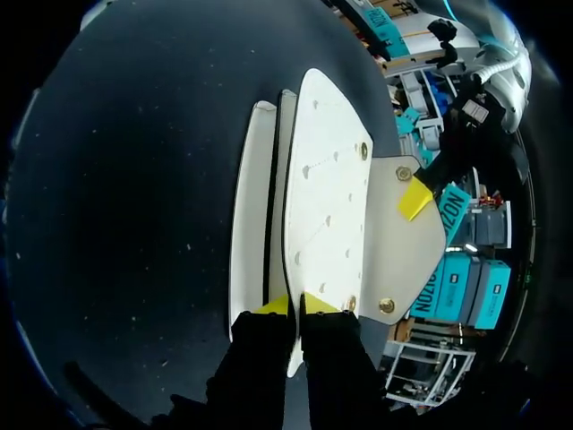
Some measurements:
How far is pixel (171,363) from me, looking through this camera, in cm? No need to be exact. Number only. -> 8
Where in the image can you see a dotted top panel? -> (326,193)
